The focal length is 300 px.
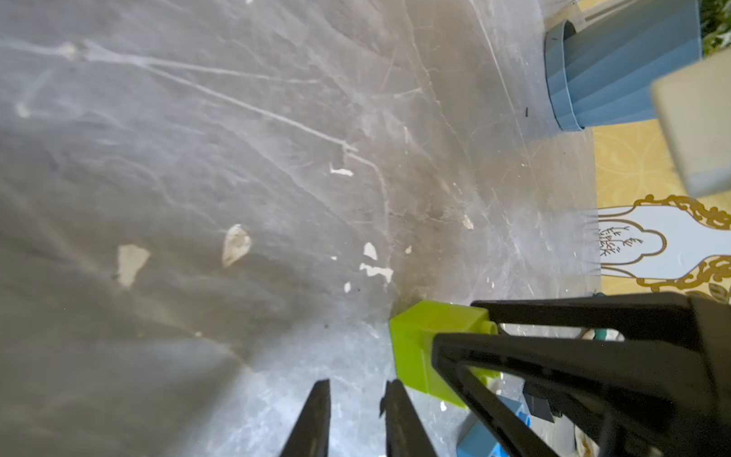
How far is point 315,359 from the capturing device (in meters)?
0.124

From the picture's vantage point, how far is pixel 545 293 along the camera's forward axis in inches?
13.23

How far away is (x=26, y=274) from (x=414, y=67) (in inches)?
7.42

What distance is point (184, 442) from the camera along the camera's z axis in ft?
0.293

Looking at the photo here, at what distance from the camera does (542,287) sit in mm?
331

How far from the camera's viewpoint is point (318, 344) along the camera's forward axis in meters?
0.125

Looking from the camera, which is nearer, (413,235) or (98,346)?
(98,346)

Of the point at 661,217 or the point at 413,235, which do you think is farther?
the point at 661,217

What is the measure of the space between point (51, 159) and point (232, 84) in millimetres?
55

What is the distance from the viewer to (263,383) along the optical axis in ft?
0.353

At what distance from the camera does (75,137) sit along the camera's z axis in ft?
0.246

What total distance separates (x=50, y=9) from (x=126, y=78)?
0.064 feet

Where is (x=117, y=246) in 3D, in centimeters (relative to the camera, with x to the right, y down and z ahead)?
(-6.8, 0.5, 8.0)

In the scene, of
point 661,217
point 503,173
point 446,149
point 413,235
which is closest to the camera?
point 413,235

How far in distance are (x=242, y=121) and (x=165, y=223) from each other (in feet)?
0.139

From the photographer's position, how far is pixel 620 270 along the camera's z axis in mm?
600

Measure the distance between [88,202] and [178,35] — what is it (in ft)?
0.181

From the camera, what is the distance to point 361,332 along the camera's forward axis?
0.142 metres

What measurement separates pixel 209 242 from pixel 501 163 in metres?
0.250

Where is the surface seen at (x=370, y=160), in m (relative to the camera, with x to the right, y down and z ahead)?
(0.002, -0.032, 0.153)

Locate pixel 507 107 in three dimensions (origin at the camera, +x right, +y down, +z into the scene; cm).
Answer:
(13.1, -10.5, 28.7)

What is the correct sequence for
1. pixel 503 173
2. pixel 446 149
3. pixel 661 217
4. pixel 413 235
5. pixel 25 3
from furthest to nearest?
pixel 661 217, pixel 503 173, pixel 446 149, pixel 413 235, pixel 25 3

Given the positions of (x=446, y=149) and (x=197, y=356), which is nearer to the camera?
(x=197, y=356)
